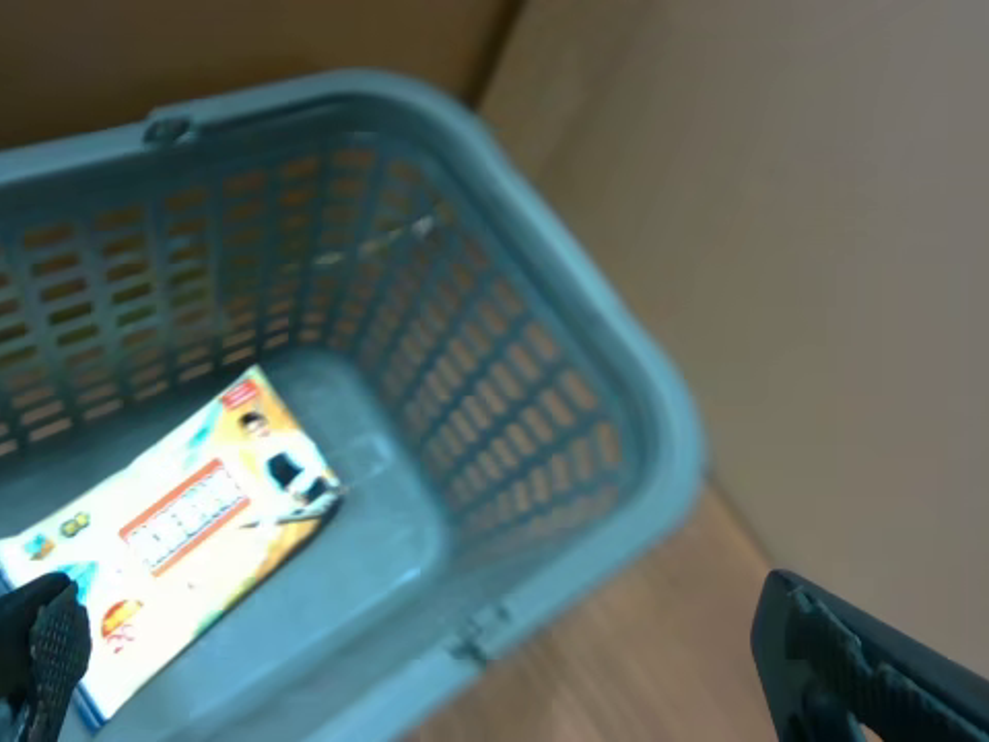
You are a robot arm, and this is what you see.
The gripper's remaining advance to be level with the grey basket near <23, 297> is 26 centimetres.
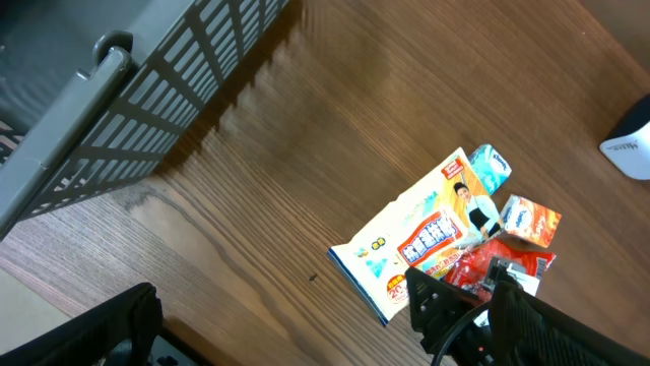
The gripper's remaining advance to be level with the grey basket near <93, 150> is 13 centimetres.
